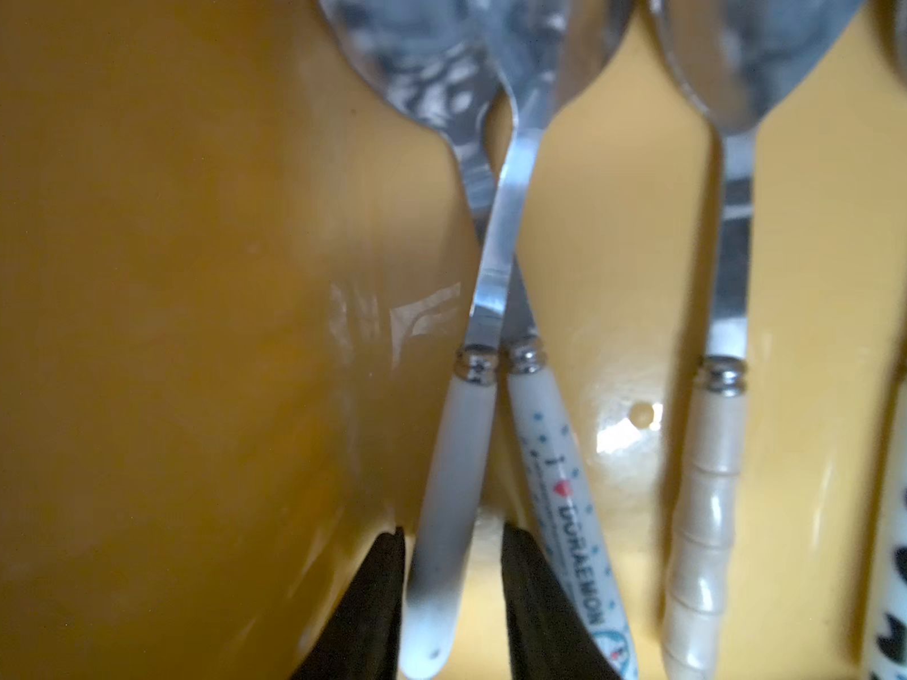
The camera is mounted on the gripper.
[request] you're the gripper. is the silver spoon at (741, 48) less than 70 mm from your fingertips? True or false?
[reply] false
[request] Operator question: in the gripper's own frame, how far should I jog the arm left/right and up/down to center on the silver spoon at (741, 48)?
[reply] 51 mm to the right / 99 mm up
